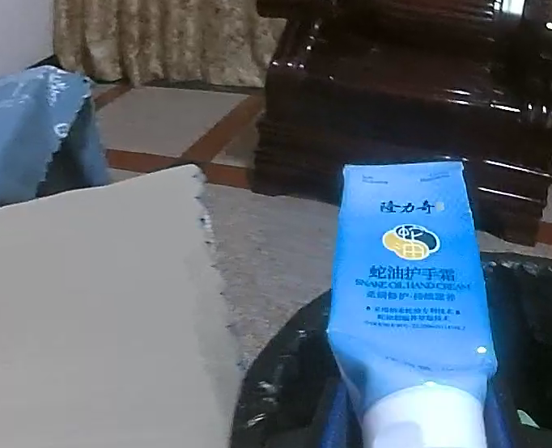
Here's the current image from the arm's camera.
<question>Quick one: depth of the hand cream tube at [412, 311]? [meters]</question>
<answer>0.132 m</answer>
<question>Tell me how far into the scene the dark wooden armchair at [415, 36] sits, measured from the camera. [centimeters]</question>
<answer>154.0 cm</answer>
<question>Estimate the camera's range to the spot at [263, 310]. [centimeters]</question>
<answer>106.0 cm</answer>
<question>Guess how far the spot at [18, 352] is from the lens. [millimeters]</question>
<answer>333 mm</answer>
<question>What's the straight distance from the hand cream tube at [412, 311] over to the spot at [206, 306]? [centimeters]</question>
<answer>26.8 cm</answer>
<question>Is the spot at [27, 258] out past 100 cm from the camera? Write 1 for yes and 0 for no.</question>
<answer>0</answer>
